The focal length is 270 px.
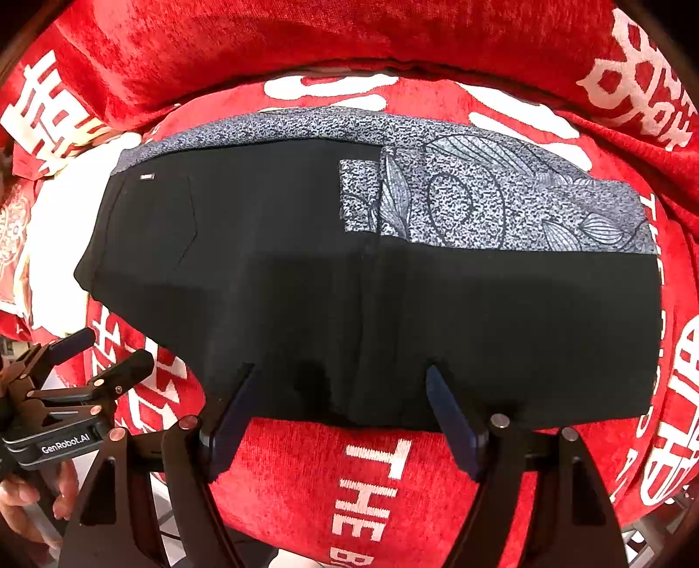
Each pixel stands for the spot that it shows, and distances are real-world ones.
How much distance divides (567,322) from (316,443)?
0.580 ft

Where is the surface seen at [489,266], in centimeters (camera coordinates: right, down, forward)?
(7.8, -1.6, 12.9)

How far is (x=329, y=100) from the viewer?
189 millimetres

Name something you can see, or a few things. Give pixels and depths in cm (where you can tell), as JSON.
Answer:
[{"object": "grey patterned band", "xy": [502, 205]}, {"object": "red plush cloth", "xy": [306, 472], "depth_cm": 16.2}, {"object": "folded black pants", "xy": [350, 297], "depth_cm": 14.7}]

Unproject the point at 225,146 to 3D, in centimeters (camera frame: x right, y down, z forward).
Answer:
(-9.5, -12.1, 17.5)

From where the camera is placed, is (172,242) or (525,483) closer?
(525,483)

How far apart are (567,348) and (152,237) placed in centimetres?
31.9

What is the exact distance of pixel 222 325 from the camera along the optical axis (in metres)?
0.164

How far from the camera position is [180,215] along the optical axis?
0.183m

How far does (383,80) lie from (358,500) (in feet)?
1.142

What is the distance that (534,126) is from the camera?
15.2 centimetres

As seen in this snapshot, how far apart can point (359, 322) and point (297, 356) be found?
0.136 feet

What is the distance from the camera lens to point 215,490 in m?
0.182

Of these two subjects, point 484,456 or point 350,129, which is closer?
point 484,456

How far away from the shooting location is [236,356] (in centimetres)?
15.7

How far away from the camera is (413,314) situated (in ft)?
0.447

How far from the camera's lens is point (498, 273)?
12.7cm
